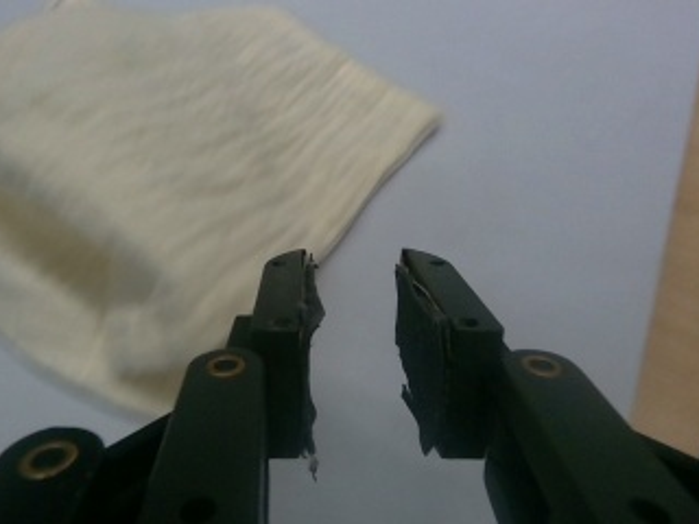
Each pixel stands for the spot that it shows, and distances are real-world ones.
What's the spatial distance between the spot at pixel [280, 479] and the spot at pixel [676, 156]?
Just about 198 millimeters.
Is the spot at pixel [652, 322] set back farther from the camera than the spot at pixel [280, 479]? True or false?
True
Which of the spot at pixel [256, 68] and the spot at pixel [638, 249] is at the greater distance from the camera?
The spot at pixel [256, 68] is the farther one.
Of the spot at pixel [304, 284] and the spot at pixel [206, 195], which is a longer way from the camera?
That would be the spot at pixel [206, 195].
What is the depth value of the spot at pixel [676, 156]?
About 204 millimeters from the camera.
